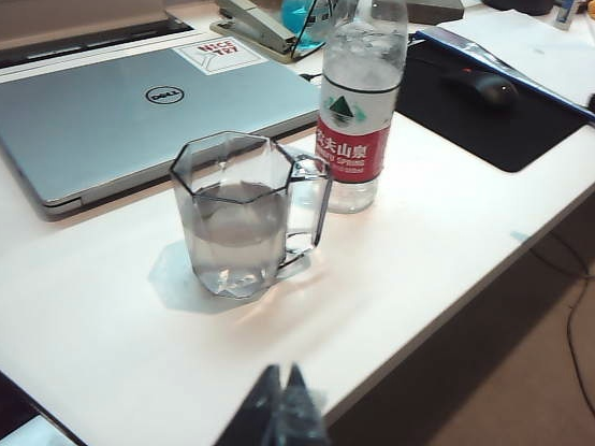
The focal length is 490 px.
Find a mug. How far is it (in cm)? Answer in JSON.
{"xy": [242, 213], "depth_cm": 30.0}
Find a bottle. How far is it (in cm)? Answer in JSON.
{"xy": [361, 83], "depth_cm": 37.0}
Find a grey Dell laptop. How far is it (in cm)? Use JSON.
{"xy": [127, 115], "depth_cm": 49.7}
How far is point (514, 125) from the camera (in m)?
0.603
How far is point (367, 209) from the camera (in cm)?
45.5
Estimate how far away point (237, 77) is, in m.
0.585
